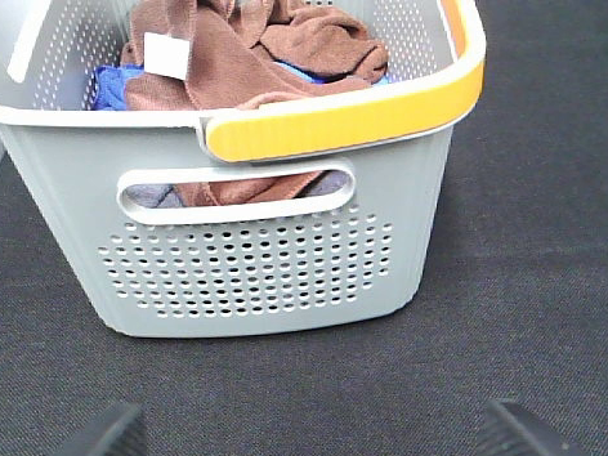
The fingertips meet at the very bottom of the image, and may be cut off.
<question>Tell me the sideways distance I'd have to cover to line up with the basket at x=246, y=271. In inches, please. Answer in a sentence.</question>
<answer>Taken left-right from the claw, the basket at x=246, y=271 is located 1.3 inches left.</answer>
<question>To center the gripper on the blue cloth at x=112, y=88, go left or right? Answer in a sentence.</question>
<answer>Relative to the gripper, the blue cloth at x=112, y=88 is on the left.</answer>
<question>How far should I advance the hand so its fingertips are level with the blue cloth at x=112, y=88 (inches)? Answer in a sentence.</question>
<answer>The blue cloth at x=112, y=88 lies ahead of the gripper tips, along the gripper axis, by 16.6 inches.</answer>
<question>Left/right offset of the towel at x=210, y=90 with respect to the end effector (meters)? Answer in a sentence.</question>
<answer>The lateral move that lines the hand up with the towel at x=210, y=90 is 0.068 meters left.</answer>
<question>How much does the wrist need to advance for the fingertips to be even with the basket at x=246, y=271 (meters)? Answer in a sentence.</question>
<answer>Along the gripper's pointing direction, the basket at x=246, y=271 lies ahead of the fingertips by 0.257 meters.</answer>
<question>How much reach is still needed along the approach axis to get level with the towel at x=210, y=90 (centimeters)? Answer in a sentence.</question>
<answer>The remaining forward travel before the fingers are even with the towel at x=210, y=90 is 39.0 centimeters.</answer>
